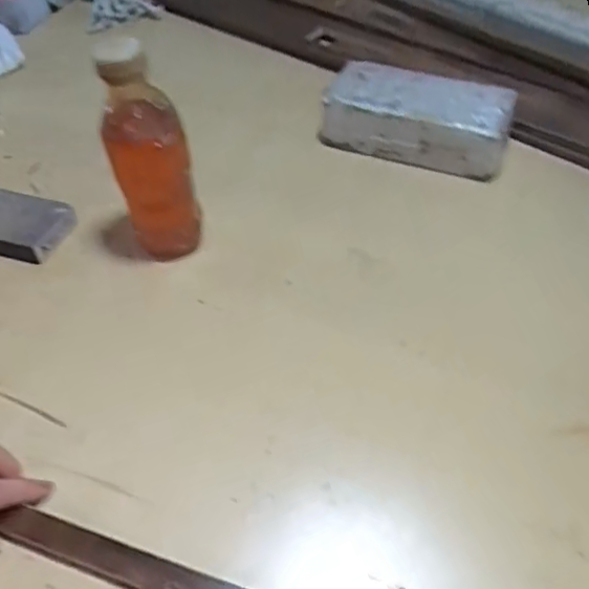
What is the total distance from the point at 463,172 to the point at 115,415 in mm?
440

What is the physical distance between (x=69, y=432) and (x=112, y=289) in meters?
0.158

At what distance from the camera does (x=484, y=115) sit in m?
0.634

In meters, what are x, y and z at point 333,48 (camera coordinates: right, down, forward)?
(0.055, -0.346, 0.829)

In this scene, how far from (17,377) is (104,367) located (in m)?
0.071

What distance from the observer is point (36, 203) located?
2.012 ft

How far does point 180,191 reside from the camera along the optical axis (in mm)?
542

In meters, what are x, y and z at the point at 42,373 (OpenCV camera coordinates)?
(-0.218, 0.068, 0.510)

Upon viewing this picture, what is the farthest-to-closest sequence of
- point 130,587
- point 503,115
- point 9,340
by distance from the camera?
point 503,115
point 9,340
point 130,587

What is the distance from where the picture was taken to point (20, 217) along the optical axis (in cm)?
60.7

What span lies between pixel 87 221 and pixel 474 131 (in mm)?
415

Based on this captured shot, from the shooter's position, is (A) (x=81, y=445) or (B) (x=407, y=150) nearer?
(A) (x=81, y=445)

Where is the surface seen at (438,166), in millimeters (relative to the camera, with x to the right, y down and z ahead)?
(159, -142, 651)

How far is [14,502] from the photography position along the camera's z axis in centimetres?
41.0

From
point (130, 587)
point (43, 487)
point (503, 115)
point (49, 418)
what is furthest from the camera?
point (503, 115)

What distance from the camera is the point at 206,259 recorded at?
1.890 ft

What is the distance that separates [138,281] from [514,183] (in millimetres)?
410

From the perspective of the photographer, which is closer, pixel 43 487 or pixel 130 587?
pixel 130 587

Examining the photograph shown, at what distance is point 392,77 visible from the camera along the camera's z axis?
2.233 ft

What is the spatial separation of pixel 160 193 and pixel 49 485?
0.862 feet

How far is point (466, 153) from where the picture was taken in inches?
25.29

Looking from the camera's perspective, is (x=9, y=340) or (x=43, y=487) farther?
(x=9, y=340)

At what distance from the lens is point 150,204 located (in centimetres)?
54.8
